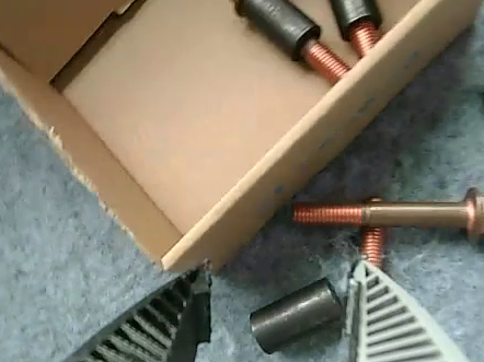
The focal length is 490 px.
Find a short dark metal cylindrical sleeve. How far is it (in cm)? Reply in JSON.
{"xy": [296, 315], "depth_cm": 18.8}
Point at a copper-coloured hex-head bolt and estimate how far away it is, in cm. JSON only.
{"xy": [398, 212], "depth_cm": 18.7}
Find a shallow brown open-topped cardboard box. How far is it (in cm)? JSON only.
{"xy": [326, 147], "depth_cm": 18.9}
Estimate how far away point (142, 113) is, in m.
0.239
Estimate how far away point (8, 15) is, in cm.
22.2
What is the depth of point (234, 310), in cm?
21.2
